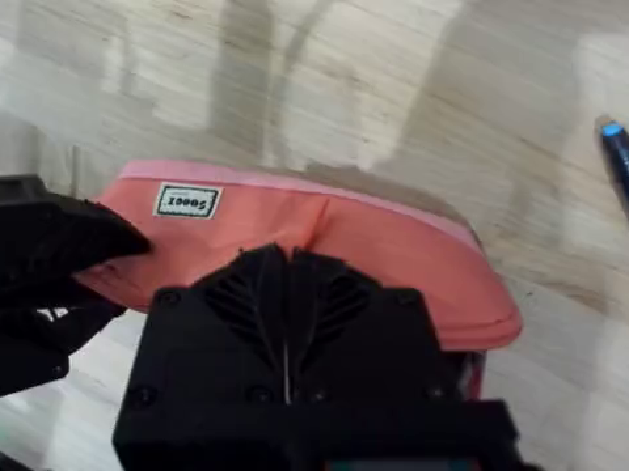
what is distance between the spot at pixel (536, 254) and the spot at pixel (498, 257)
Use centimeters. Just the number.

1.9

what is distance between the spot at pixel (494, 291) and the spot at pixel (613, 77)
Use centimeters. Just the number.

11.1

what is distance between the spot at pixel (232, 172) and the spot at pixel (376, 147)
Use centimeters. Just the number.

7.9

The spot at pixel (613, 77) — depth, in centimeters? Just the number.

22.4

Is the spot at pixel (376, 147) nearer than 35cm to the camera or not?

yep

